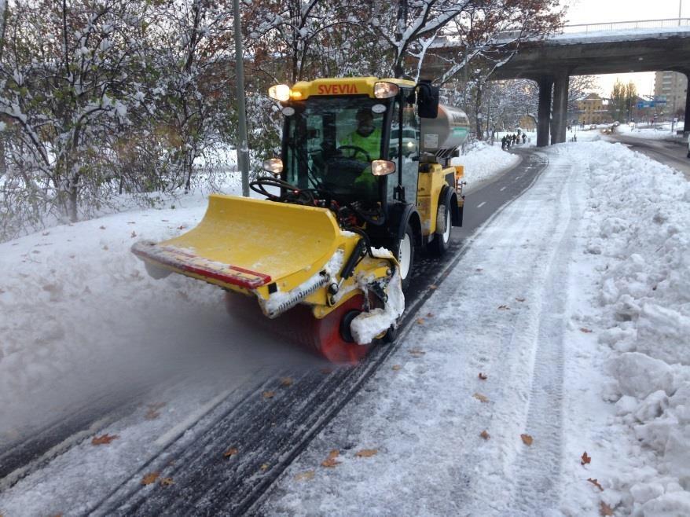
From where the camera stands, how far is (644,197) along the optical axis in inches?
384

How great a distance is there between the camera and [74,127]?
8797mm

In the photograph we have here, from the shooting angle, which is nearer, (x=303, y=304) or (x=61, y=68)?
(x=303, y=304)

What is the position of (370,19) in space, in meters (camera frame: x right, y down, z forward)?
(0.70, -6.60, 14.01)

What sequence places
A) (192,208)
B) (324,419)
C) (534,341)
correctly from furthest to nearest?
(192,208), (534,341), (324,419)

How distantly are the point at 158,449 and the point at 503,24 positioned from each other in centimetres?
2631

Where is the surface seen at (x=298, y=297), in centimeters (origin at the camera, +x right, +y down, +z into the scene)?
(-36, 30, 395)

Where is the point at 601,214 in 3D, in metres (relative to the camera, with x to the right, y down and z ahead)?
(5.36, -0.91, 10.61)

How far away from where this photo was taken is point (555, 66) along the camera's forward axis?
148 feet

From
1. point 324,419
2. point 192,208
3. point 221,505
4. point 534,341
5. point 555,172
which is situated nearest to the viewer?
point 221,505

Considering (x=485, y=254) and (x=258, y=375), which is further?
(x=485, y=254)

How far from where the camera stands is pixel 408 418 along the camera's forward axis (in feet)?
12.6

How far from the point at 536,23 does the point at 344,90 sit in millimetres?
24121

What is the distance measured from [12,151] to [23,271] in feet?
13.6

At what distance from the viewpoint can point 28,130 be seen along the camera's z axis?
332 inches

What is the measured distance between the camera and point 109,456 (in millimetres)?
3467

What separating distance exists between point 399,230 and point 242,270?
92.6 inches

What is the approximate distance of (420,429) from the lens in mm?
3711

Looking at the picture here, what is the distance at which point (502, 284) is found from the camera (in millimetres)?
6910

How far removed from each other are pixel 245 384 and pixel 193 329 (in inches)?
52.4

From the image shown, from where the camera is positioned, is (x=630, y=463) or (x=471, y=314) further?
(x=471, y=314)

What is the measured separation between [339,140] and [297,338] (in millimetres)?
2408

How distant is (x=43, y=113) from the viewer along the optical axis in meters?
8.86
